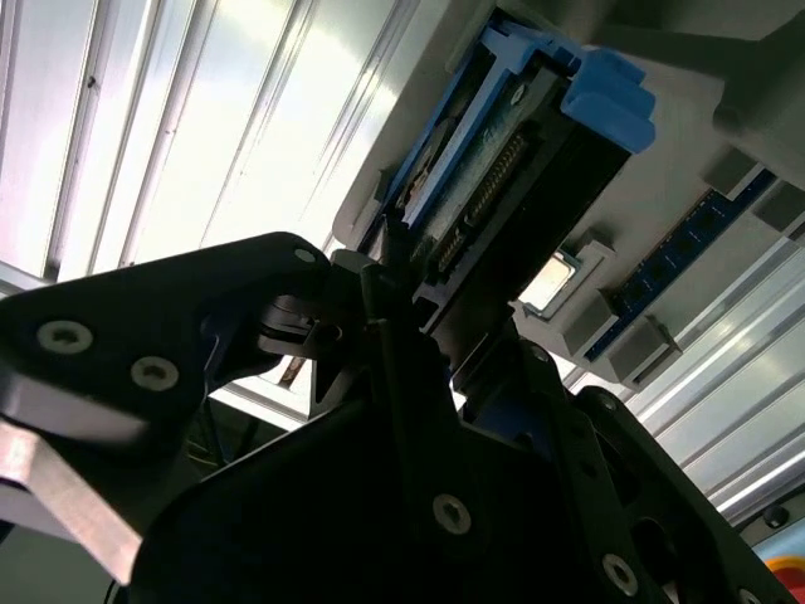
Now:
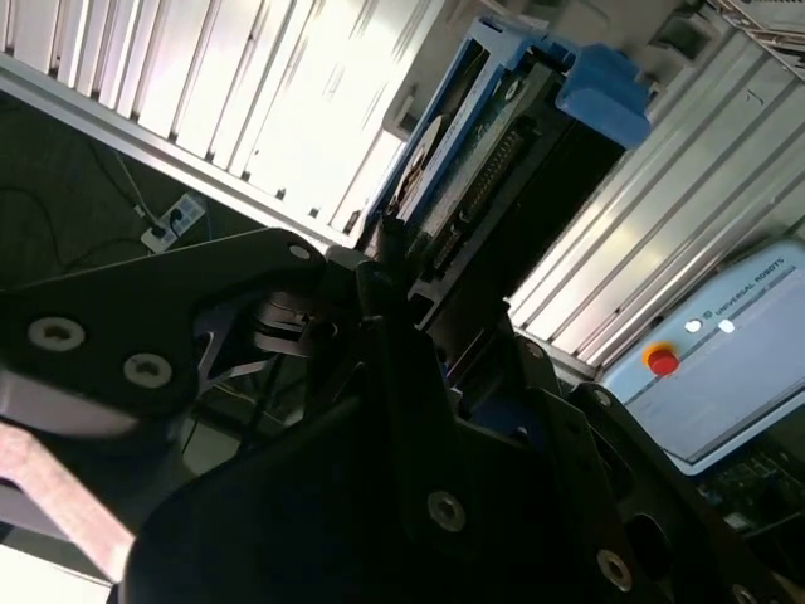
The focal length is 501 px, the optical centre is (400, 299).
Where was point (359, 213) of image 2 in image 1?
hidden
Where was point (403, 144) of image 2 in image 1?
hidden
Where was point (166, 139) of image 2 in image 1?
out of view
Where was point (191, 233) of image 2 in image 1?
hidden
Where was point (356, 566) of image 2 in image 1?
on the gripper
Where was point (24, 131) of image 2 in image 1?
out of view
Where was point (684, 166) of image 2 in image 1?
out of view
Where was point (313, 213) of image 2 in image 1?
hidden
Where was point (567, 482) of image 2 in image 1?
on the gripper
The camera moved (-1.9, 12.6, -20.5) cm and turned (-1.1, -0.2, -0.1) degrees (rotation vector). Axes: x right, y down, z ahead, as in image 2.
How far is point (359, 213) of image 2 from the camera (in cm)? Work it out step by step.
Same point in image 1: hidden, so can't triangulate
Depth: about 54.0 cm
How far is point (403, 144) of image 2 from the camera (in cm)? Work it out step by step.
Same point in image 1: hidden, so can't triangulate
Depth: about 49.6 cm
